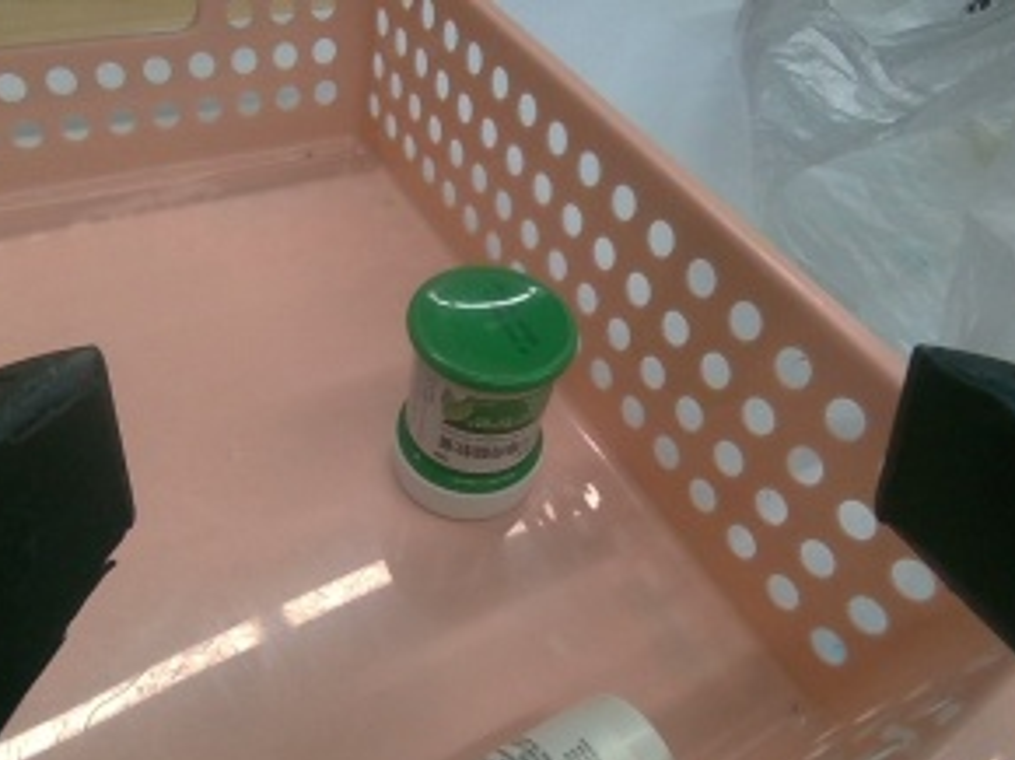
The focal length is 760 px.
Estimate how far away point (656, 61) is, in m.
0.39
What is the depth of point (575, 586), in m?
0.20
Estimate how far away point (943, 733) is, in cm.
10.2
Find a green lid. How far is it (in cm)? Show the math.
Pixel: (495, 334)
Edge pixels: (411, 329), (575, 329)
Size in pixels = 575 - 411 = 164 px
Physical size: about 3.8 cm
Depth = focal length * physical size / size in pixels = 760 * 3.8 / 164 = 17.6 cm
